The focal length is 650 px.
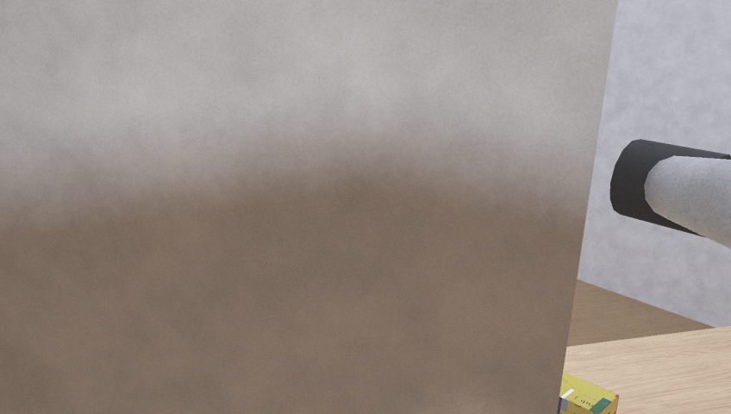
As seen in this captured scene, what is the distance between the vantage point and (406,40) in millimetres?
232

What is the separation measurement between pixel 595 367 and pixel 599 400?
145 millimetres

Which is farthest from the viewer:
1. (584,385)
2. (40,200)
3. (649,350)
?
(649,350)

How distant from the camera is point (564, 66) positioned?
0.220 m

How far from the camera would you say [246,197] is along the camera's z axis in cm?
26.5

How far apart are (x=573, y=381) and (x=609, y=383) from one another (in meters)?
0.099

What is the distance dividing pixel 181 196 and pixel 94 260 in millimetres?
58

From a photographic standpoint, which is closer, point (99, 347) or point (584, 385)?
point (99, 347)

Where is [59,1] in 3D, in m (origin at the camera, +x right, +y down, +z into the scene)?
(-0.125, -0.084, 0.264)

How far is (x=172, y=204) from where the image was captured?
276 mm

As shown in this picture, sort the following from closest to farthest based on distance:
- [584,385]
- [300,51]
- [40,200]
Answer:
[300,51]
[40,200]
[584,385]

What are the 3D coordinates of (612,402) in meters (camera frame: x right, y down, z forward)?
(0.253, 0.200, 0.664)

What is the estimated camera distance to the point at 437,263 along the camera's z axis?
0.824ft

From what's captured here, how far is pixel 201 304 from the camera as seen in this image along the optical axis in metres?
0.285

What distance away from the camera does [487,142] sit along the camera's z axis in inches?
9.21

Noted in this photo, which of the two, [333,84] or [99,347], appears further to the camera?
[99,347]

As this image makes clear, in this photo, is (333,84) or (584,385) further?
(584,385)

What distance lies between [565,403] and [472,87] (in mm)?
524

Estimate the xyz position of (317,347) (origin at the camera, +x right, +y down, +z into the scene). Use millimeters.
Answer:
(-20, 59, 275)

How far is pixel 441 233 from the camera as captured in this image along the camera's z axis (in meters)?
0.247

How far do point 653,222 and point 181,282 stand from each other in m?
0.383

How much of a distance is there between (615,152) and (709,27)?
0.603 metres

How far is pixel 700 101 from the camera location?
2.502 meters
